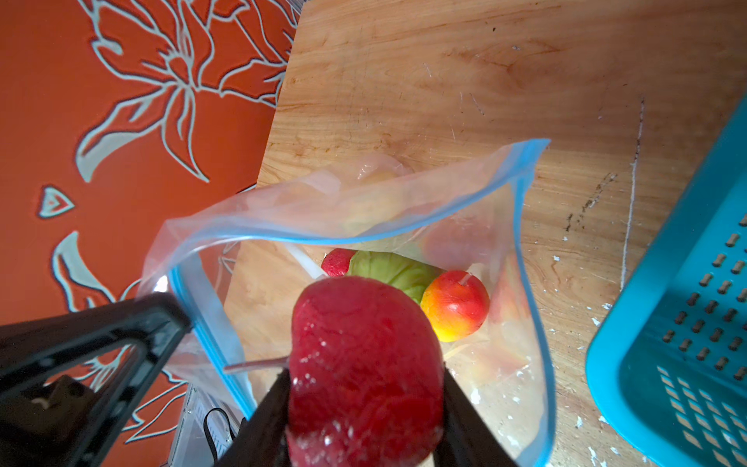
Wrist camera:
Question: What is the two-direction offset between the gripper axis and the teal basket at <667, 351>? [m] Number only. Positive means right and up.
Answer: [0.228, -0.079]

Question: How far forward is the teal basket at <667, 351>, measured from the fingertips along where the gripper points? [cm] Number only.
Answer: 7.1

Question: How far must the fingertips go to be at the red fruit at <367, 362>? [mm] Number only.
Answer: 29

